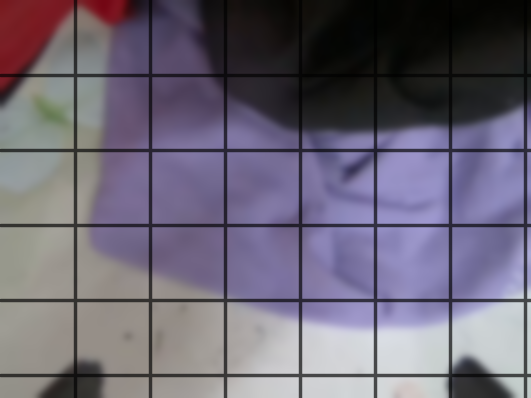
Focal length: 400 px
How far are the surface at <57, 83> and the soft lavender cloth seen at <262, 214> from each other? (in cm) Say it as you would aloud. fifteen centimetres
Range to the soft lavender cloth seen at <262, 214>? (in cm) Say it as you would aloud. twenty-two centimetres
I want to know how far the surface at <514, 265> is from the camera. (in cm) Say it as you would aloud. twenty-two centimetres
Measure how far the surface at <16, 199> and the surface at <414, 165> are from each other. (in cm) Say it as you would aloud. twenty-two centimetres
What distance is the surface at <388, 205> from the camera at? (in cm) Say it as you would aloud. twenty-three centimetres
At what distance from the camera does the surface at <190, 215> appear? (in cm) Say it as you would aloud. twenty-one centimetres
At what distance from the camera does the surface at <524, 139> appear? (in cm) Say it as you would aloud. twenty-three centimetres
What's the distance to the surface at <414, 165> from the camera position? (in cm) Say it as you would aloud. twenty-three centimetres
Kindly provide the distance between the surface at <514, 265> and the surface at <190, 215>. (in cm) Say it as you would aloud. seventeen centimetres
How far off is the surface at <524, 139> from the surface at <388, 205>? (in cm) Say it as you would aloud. eight centimetres
